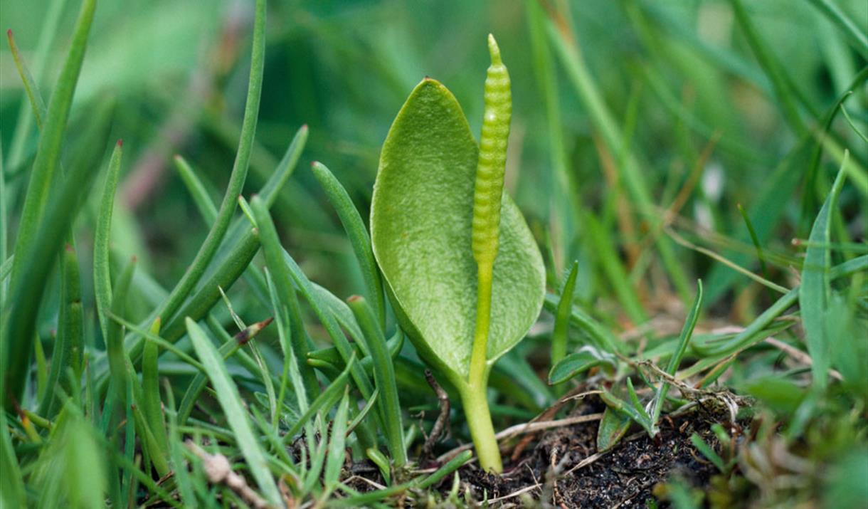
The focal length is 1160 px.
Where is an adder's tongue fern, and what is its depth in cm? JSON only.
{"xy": [489, 243], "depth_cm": 22.8}
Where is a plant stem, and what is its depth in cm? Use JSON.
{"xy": [481, 379], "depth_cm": 23.5}
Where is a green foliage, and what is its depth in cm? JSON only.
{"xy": [444, 238], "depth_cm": 23.9}
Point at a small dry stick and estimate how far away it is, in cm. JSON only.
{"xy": [440, 418], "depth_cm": 23.7}
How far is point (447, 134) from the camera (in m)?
0.231
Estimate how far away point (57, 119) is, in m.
0.204
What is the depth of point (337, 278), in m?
0.355
